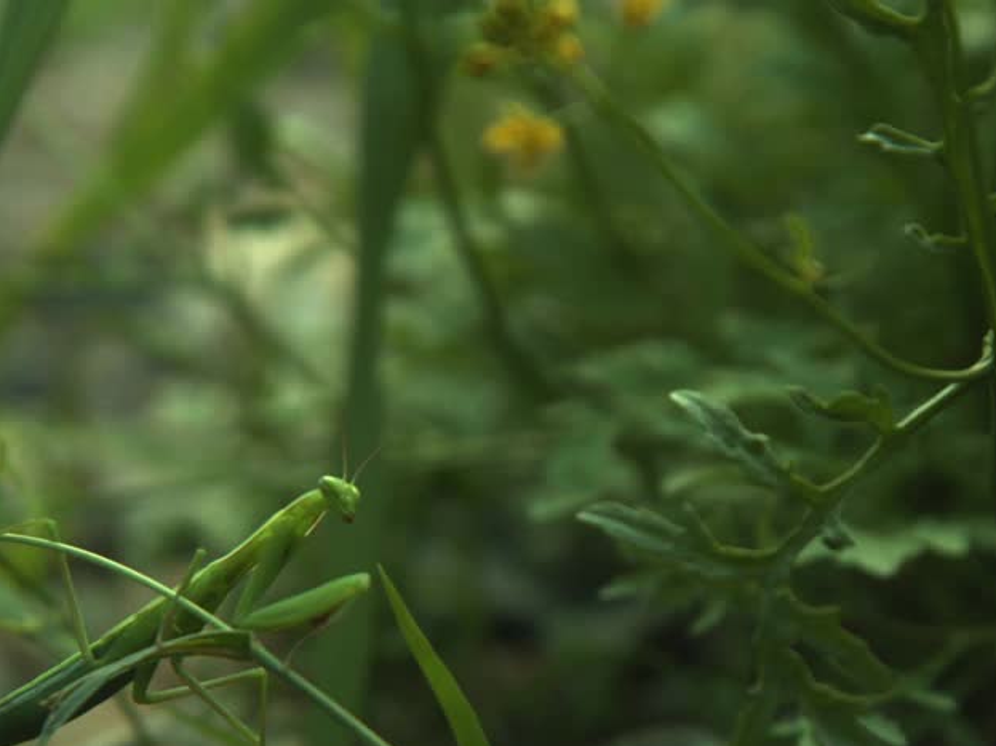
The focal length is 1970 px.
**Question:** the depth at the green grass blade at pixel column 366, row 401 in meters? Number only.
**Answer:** 0.404

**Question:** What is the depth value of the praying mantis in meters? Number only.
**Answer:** 0.313

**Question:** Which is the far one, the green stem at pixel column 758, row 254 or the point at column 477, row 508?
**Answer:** point at column 477, row 508

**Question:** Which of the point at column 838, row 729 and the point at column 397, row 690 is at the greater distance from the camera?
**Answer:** point at column 397, row 690

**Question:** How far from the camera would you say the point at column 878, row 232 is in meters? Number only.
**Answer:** 0.434

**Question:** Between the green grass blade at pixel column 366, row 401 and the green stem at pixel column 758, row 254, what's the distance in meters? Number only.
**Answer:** 0.099

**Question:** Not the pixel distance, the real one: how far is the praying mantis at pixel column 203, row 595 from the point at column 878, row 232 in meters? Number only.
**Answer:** 0.198

